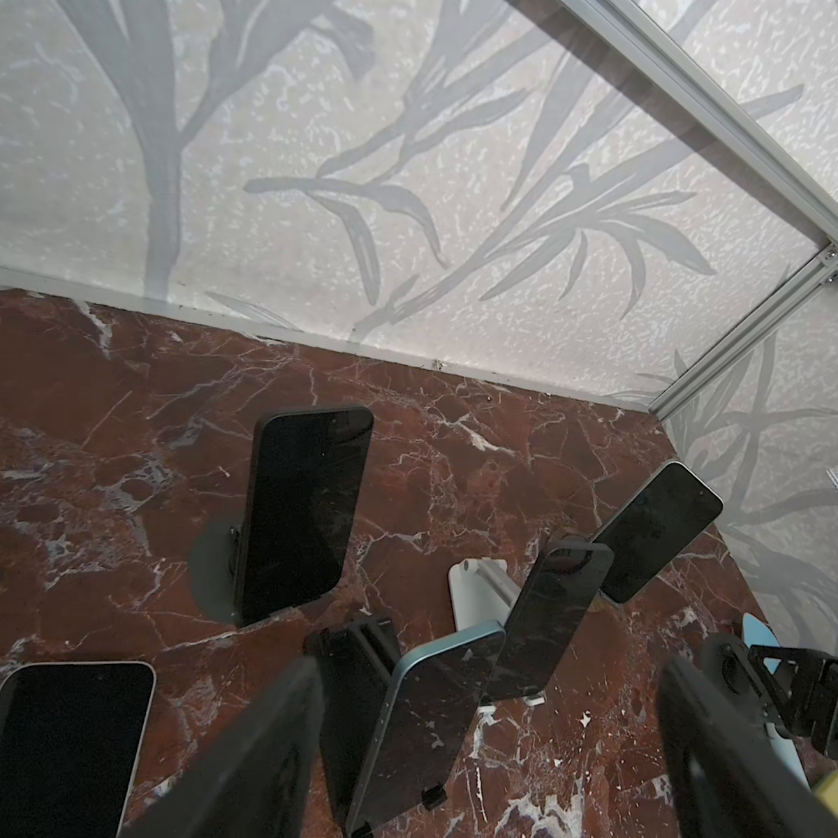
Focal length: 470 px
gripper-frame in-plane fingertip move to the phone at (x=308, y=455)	11 cm to the left, 6 cm down.
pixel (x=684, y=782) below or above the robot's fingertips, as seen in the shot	Below.
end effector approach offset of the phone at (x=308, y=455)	18 cm.
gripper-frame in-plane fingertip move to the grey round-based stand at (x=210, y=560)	21 cm to the left, 16 cm down.
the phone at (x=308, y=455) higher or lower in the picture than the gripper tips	Higher.
